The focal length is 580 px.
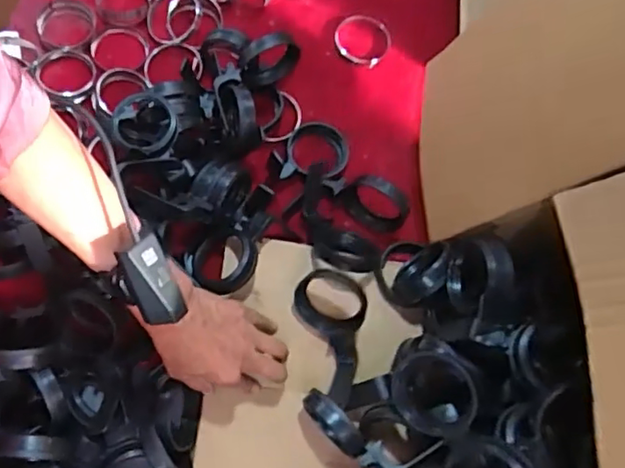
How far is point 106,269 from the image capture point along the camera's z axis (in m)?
0.434

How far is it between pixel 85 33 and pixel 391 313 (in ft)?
1.588

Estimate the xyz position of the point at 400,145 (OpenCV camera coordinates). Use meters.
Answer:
(0.099, -0.111, 0.768)

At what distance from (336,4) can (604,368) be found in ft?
1.856

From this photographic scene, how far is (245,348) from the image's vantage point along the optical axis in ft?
1.801

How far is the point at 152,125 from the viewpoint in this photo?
0.618 metres

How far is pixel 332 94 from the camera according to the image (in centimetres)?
75.3

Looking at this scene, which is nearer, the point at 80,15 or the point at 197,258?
the point at 197,258

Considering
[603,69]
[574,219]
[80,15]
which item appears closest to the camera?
[574,219]

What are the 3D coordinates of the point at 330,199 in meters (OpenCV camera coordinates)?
(0.014, -0.041, 0.701)

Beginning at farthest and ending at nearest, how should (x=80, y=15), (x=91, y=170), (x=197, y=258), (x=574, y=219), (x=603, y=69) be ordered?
1. (x=80, y=15)
2. (x=197, y=258)
3. (x=603, y=69)
4. (x=574, y=219)
5. (x=91, y=170)

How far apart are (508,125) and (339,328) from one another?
26.5cm

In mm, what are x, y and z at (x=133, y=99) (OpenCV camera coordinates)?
(-192, -145, 594)

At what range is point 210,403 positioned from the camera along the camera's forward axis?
0.604m

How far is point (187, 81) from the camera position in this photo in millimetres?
639

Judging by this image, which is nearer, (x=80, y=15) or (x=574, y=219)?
(x=574, y=219)

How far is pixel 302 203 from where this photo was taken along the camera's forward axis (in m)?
0.686

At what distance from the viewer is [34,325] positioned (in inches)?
21.58

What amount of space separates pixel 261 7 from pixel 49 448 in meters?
0.595

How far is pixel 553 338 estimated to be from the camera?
22.91 inches

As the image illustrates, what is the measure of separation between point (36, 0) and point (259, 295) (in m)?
0.486

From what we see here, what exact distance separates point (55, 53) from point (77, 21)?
0.185ft

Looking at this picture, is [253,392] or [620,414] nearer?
[620,414]
